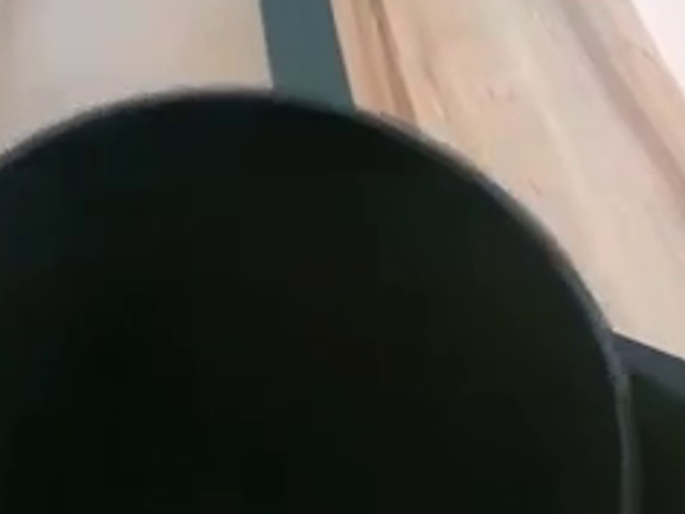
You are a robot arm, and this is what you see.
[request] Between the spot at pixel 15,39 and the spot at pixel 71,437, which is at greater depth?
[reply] spot at pixel 15,39
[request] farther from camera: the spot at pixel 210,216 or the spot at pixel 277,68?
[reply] spot at pixel 277,68
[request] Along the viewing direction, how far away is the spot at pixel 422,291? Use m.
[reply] 0.115
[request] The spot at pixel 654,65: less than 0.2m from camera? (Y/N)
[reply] N.
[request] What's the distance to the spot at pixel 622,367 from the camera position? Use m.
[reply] 0.100
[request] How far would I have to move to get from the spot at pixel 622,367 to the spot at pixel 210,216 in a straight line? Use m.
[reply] 0.049
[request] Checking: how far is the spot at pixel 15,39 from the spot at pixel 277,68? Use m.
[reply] 0.089
